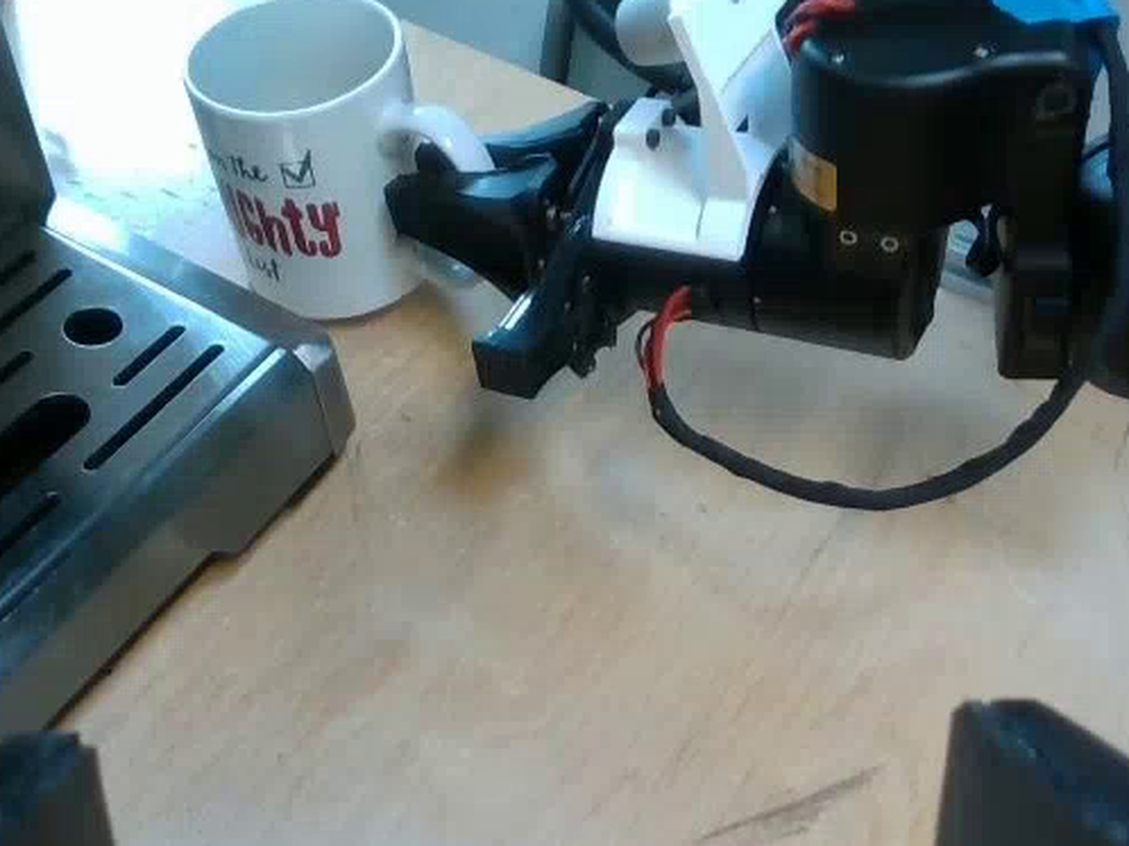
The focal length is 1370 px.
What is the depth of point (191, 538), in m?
0.431
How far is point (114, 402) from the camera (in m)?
0.437
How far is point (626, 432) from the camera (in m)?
0.529
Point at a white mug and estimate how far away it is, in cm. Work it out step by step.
Position in the image: (293, 148)
Edges: (220, 192), (444, 109)
Span in pixels = sqrt((444 - 220)^2 + (192 - 109)^2) = 239 px
Actual span: about 8.8 cm
Distance = focal length * actual span / span in pixels = 1370 * 8.8 / 239 = 50.4 cm
